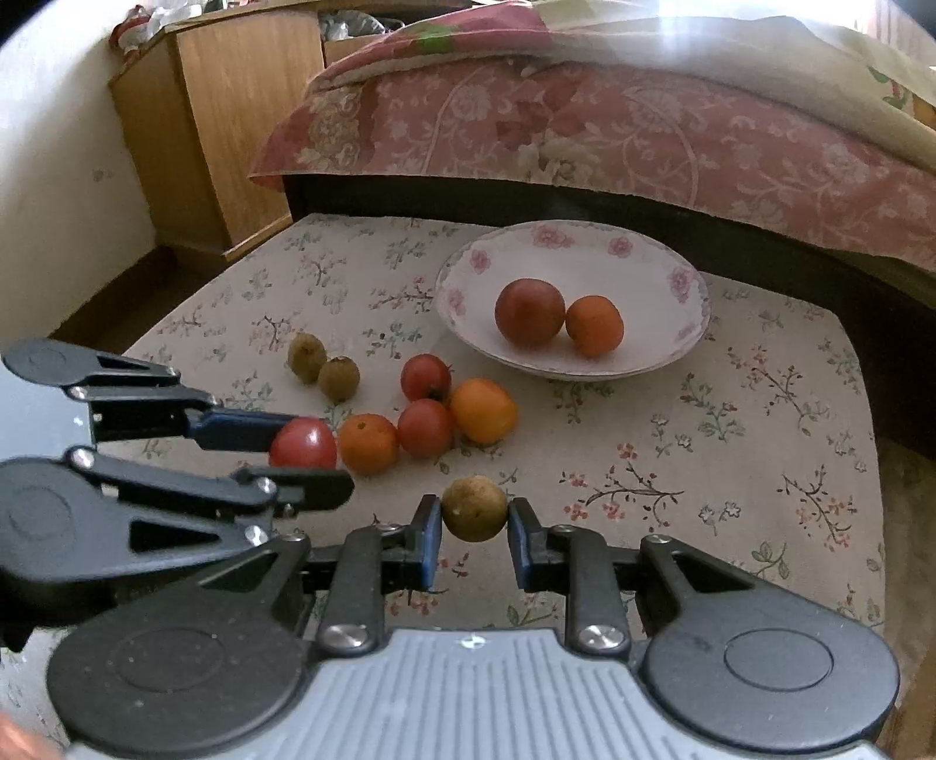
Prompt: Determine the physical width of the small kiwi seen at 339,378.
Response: roughly 2.6 centimeters

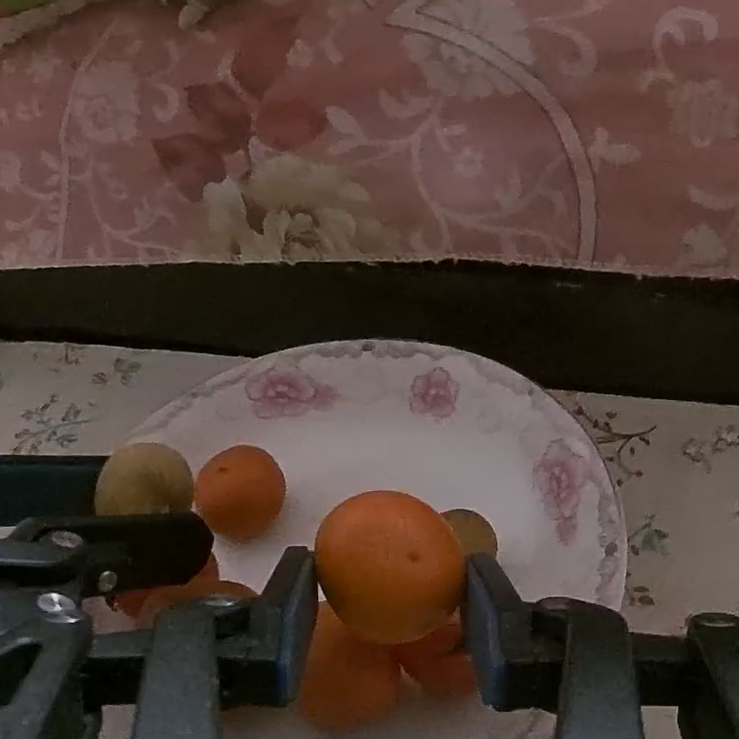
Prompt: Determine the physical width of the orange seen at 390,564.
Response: roughly 2.7 centimeters

